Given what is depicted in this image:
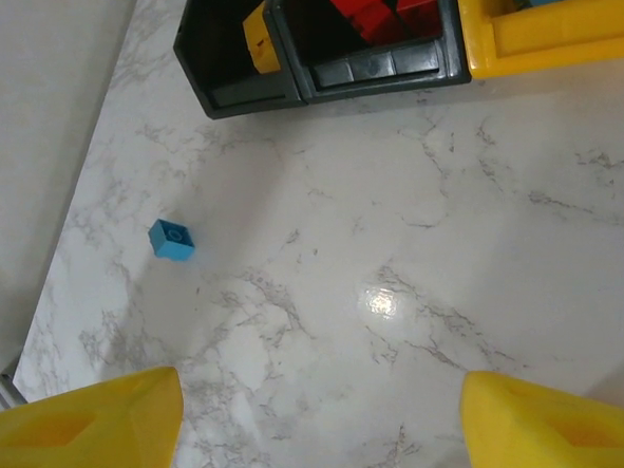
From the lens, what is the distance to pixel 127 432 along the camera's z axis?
71mm

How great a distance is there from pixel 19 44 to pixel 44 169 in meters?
0.18

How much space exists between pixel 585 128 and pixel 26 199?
718mm

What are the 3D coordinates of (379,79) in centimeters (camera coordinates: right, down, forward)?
(4.2, -9.6, 25.7)

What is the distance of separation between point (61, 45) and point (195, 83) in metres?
0.44

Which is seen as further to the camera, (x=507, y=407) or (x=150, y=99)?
(x=150, y=99)

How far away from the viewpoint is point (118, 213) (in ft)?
1.68

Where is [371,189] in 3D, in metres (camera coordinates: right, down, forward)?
(0.040, -0.030, 0.283)

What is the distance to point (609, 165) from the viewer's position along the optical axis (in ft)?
0.65

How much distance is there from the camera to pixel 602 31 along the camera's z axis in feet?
0.58

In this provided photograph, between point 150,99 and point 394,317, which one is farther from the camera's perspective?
point 150,99

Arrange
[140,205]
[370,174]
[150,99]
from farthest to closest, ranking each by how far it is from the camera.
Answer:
[150,99] → [140,205] → [370,174]

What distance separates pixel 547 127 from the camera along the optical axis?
21.9 cm

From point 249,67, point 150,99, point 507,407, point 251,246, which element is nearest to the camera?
point 507,407

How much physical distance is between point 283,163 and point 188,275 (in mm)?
142

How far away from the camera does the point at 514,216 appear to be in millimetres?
220

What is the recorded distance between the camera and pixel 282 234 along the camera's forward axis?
0.33 metres

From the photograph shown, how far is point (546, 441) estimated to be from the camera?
0.06 m

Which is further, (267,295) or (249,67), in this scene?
(249,67)

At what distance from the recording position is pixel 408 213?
0.855ft

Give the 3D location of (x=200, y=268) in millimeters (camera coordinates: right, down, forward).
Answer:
(-102, 32, 383)

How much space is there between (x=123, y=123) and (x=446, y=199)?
48.8 cm

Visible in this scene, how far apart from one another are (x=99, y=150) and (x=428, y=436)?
57.5 cm
